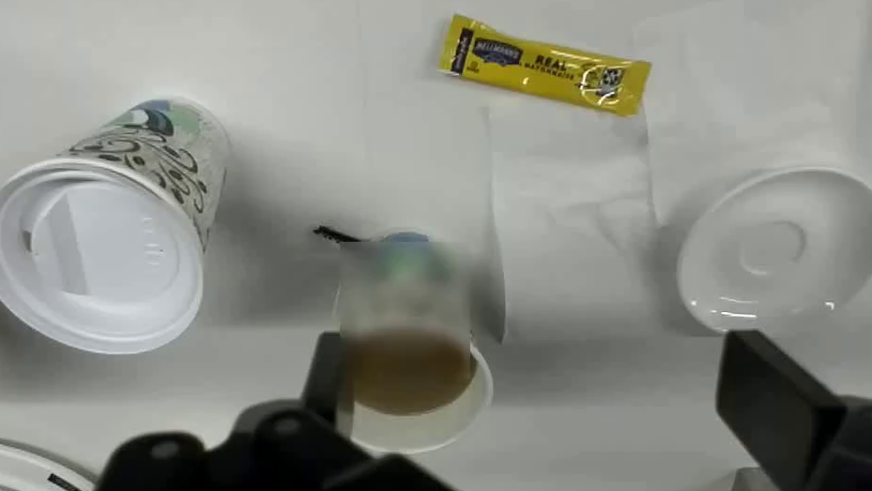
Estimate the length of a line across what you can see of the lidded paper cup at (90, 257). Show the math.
Physical size ≈ 11.0 cm
Edge pixels: (73, 348), (117, 117)
Size in the image = √((117 − 73)² + (348 − 117)²) = 235 px
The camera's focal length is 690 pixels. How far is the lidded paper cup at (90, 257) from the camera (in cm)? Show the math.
Depth = focal length × physical size ÷ size in the image = 690 × 11.0 ÷ 235 = 32.3 cm
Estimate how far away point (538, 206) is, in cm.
41.0
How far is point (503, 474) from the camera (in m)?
0.55
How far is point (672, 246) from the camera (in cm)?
42.4
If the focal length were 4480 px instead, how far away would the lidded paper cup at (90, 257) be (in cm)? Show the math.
Depth = focal length × physical size ÷ size in the image = 4480 × 11.0 ÷ 235 = 209.7 cm
